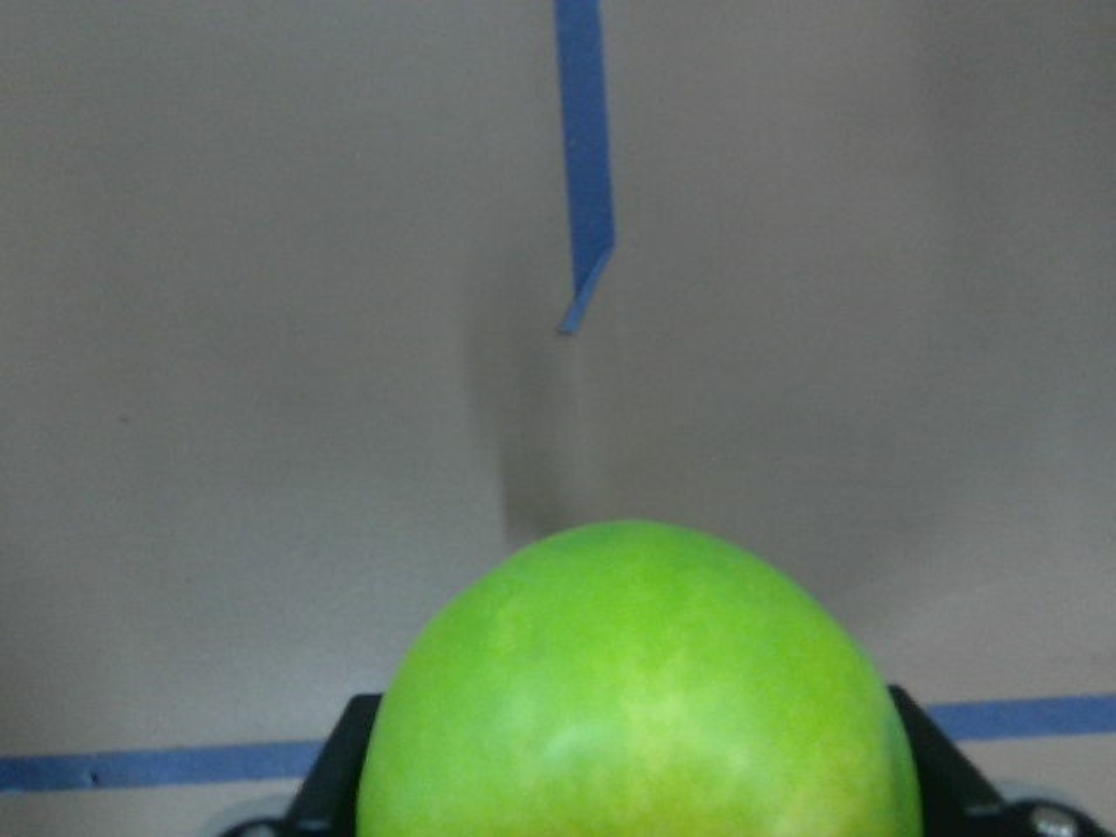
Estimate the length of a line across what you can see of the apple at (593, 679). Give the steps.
Physical size ≈ 8.6 cm
Edges: (394, 679), (879, 679)
Apparent size = 879 − 394 = 485 px
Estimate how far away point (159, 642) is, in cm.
19.7
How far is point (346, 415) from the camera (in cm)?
18.7
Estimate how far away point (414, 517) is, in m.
0.189
